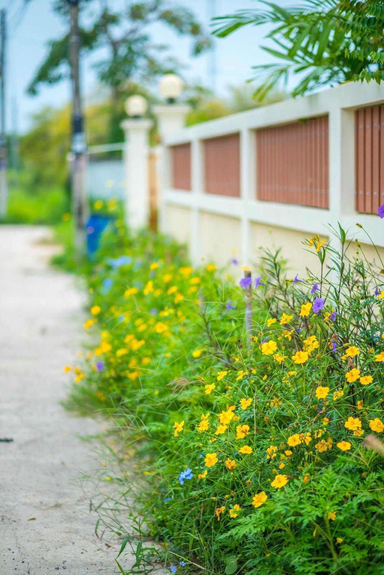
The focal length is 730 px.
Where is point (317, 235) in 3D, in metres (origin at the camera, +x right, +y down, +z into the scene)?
(0.49, -0.20, 2.88)

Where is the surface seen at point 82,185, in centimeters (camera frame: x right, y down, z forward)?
(-184, -171, 1225)

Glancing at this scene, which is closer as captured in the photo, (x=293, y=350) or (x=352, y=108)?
(x=293, y=350)

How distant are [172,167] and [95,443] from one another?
5.86 m

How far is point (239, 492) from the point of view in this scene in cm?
271

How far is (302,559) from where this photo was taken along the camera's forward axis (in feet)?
7.52

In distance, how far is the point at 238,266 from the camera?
20.0 ft

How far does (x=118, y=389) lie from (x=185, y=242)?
14.8 feet

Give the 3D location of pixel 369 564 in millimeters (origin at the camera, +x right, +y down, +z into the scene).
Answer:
(578, 900, 2381)

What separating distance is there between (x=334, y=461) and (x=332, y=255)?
4.93ft

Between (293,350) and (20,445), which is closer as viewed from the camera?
(293,350)

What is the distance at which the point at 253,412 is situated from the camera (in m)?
2.82

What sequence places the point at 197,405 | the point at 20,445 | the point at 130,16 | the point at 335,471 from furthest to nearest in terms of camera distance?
the point at 130,16
the point at 20,445
the point at 197,405
the point at 335,471

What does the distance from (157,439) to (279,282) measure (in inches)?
44.2

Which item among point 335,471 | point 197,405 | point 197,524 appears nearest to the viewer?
point 335,471

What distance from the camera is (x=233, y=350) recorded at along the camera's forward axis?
3.81m

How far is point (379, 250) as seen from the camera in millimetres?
3588

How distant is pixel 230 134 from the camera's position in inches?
261

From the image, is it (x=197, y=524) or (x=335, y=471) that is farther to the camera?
(x=197, y=524)

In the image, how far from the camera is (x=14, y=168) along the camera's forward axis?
48.6 m

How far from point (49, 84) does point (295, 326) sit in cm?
1905

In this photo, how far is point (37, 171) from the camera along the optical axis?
140ft

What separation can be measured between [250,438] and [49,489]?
55.6 inches
